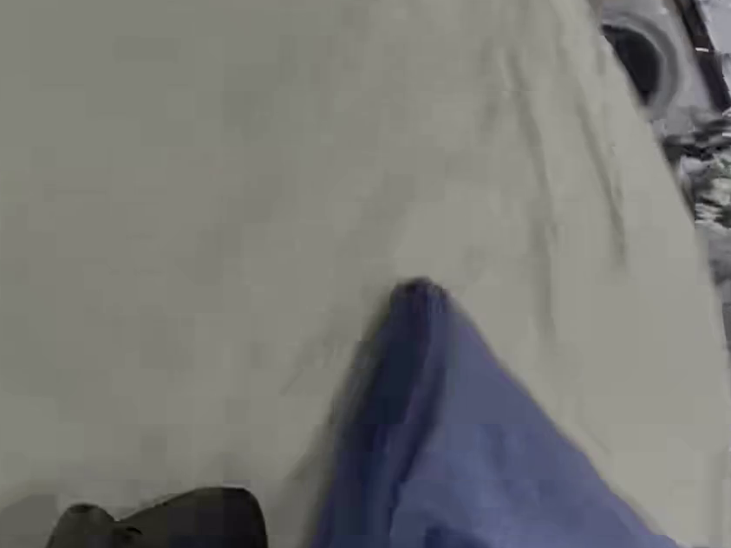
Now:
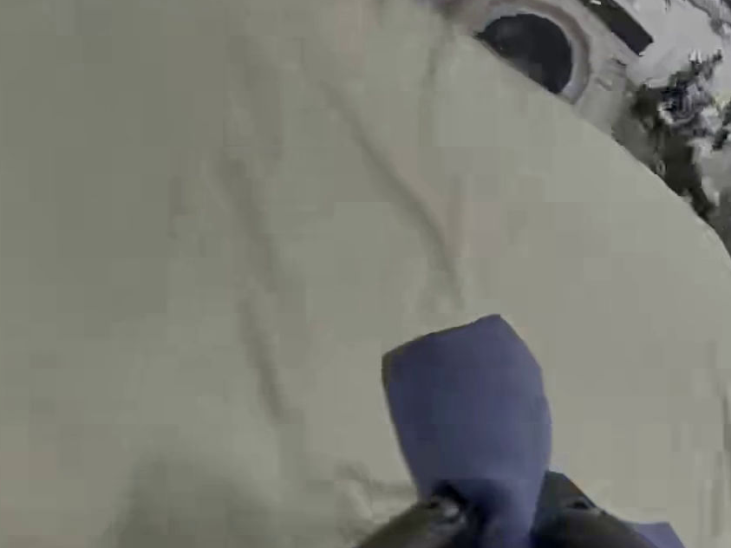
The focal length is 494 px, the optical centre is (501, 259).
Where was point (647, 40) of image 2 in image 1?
[727, 103]
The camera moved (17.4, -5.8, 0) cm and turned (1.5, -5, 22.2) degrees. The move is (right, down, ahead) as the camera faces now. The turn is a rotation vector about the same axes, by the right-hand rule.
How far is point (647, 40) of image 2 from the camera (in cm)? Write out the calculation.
In image 1: (727, 103)
Lens distortion: too large to triangulate
Estimated depth ≈ 153.6 cm
